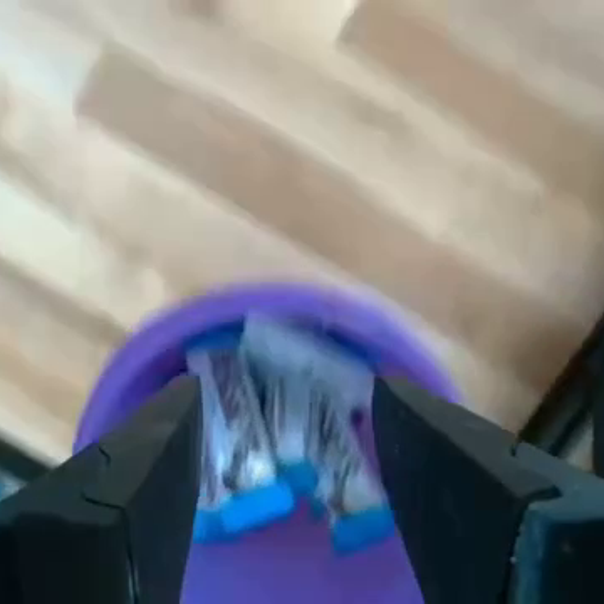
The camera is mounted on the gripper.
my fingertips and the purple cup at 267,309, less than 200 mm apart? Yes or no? yes
